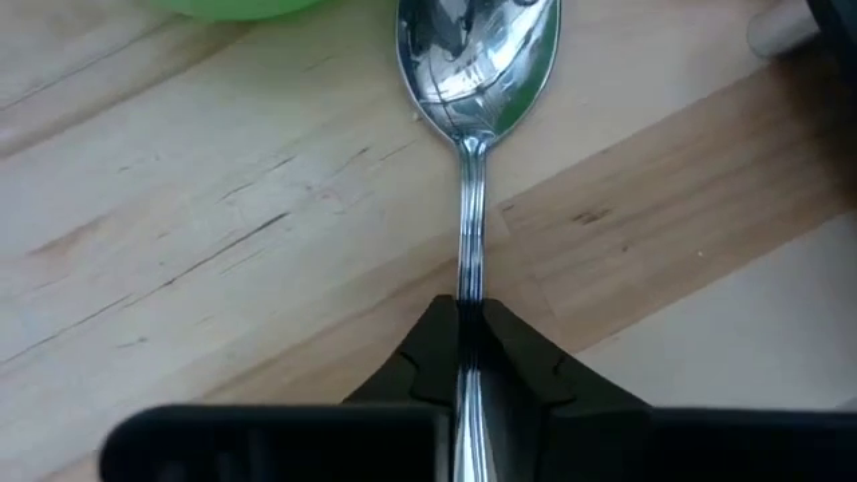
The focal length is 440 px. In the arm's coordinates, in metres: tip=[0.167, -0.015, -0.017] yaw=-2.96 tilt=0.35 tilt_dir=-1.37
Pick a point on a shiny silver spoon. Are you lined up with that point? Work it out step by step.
Shiny silver spoon: at (472, 81)
Spot straight below the gripper: (469, 315)
Gap right in the picture ≈ 0.000 m
Gap up in the picture ≈ 0.058 m
Picture right, in the arm's axes = (cos(yaw), sin(yaw)) = (cos(-2.96), sin(-2.96)) = (-0.984, -0.181)
Picture up, in the arm's axes = (-sin(yaw), cos(yaw)) = (0.181, -0.984)
Move = gap right × picture right + gap up × picture up = 0.000 × (-0.984, -0.181) + 0.058 × (0.181, -0.984) = (0.010, -0.057) m
New position = tip + move = (0.167, -0.015) + (0.010, -0.057) = (0.177, -0.072) m
Length of the move = √(0.010² + (-0.057)²) = 0.058 m
Lined up (within 0.02 m)? 0.058 ≥ 0.02, so no
